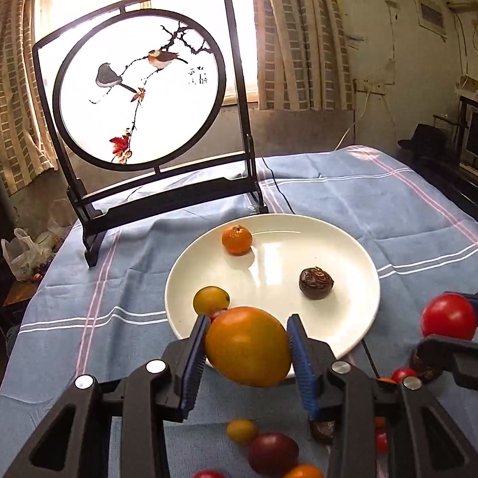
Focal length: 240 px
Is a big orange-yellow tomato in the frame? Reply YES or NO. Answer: YES
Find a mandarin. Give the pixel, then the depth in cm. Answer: (x=237, y=239), 34.0 cm
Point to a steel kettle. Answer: I can't see the steel kettle here.
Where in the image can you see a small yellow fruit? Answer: (x=210, y=300)
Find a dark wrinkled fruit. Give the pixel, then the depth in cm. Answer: (x=315, y=282), 26.9 cm
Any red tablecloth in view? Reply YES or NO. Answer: NO
